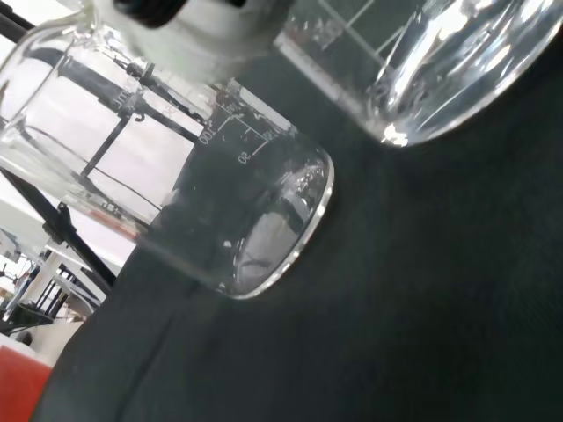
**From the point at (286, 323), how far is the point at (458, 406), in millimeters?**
Roughly 72 mm.

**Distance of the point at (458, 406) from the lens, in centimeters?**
Around 8.8 cm.

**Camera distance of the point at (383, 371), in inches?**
About 4.3 in from the camera.

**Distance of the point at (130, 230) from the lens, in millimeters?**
It's roughly 170 mm from the lens.

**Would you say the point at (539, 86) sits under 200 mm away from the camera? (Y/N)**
Y

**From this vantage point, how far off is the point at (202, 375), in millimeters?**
184 mm from the camera.

